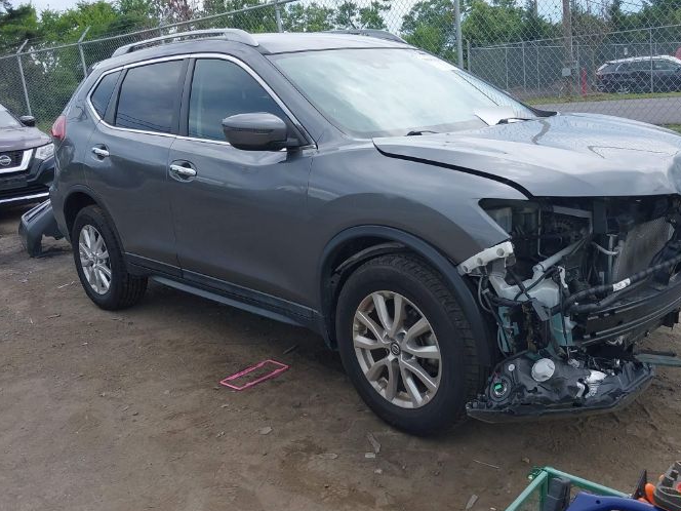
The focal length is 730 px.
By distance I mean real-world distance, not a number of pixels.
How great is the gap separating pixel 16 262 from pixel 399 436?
18.0ft

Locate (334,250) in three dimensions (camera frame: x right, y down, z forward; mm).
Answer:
(-26, -22, 3486)

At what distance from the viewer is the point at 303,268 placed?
369 centimetres

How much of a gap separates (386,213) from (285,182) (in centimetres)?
71

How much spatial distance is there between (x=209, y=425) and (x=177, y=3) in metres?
15.8

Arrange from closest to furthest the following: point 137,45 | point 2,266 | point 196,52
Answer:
point 196,52 → point 137,45 → point 2,266

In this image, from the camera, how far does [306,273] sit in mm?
3687

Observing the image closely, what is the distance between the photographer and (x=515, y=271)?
3005 mm

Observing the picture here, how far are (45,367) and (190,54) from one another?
2.16m

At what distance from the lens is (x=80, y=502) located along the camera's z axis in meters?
3.15

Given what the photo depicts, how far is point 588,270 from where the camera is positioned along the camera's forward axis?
3.08 metres

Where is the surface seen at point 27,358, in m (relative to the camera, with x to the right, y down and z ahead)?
(-2.05, 0.67, 4.87)

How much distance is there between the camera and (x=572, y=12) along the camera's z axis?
302 inches

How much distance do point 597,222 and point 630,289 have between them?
0.36m

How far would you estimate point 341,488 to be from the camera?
3.10 metres

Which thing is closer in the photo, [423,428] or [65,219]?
[423,428]

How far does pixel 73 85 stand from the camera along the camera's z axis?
15.7m

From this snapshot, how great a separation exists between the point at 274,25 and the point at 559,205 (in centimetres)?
898

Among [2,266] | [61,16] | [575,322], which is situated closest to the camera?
[575,322]

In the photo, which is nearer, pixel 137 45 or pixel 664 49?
pixel 137 45

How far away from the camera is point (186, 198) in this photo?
14.2 feet

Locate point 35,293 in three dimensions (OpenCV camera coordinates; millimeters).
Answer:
(-2603, 327, 6350)

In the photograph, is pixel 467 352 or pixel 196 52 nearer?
pixel 467 352
